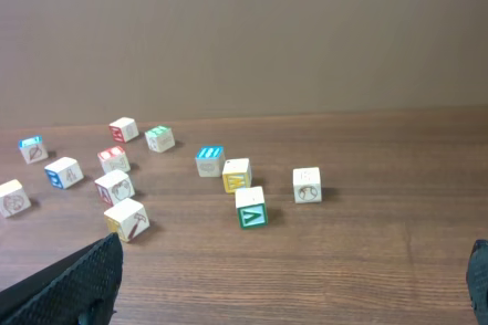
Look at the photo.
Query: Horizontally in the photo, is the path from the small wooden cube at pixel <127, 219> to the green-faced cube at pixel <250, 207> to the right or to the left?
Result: Right.
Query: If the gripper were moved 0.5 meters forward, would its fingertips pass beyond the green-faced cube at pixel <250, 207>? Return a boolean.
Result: True
